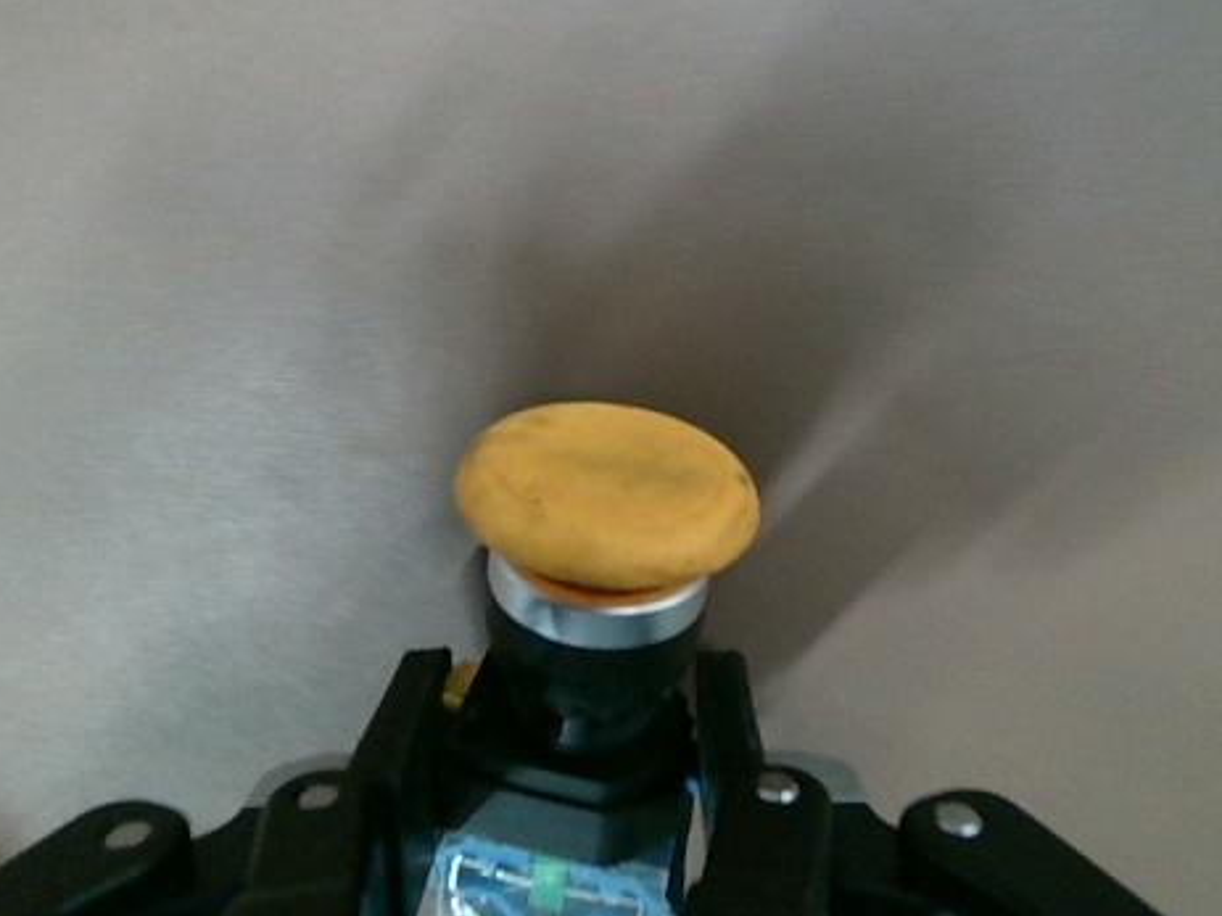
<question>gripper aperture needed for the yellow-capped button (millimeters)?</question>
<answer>38 millimeters</answer>
